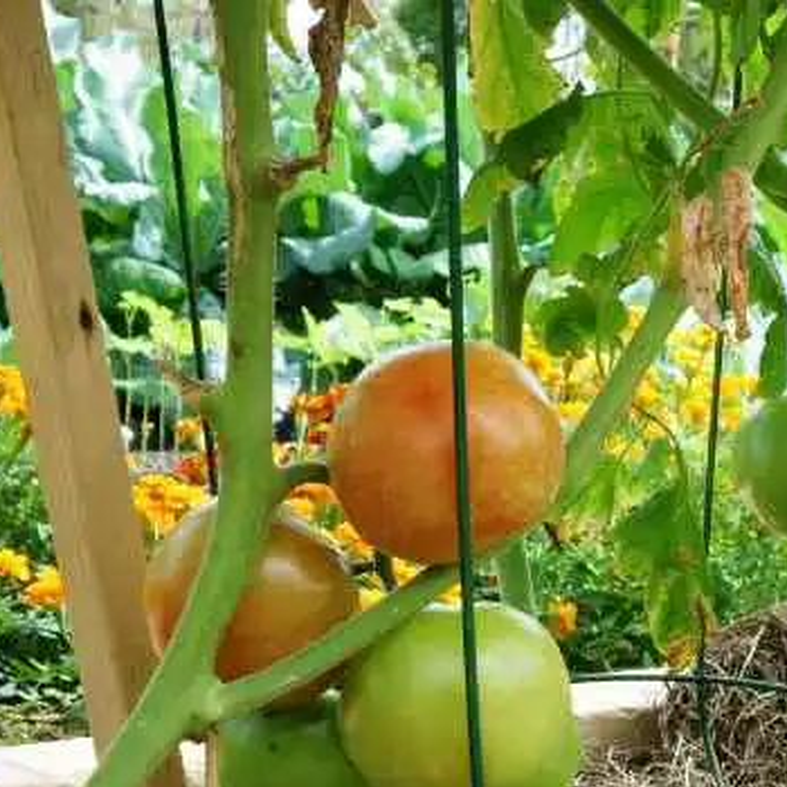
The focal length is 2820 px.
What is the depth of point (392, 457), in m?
0.844
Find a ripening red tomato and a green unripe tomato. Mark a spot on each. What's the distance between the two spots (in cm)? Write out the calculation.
Ripening red tomato: at (423, 450), depth: about 84.4 cm
Green unripe tomato: at (435, 718), depth: about 87.1 cm
Difference across the image: about 8.0 cm
Depth difference = 87.1 - 84.4 = 2.7 cm
Total distance = sqrt(difference across the image^2 + depth difference^2) = sqrt(8.0^2 + 2.7^2) = 8.4 cm
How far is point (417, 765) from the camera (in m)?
0.877
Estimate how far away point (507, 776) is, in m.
0.892
